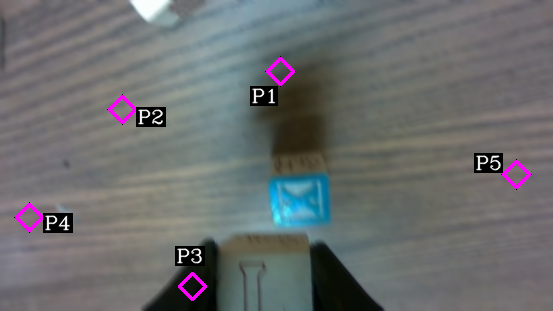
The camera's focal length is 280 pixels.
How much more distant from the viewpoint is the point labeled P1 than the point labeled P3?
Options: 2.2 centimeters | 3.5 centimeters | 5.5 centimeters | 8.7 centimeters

8.7 centimeters

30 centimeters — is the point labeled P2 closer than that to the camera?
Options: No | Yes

Yes

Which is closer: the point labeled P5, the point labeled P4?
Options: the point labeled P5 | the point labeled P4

the point labeled P5

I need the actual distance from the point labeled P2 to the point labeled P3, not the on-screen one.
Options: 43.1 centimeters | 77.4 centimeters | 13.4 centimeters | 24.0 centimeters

13.4 centimeters

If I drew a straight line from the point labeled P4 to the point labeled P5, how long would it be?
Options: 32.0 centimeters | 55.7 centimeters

32.0 centimeters

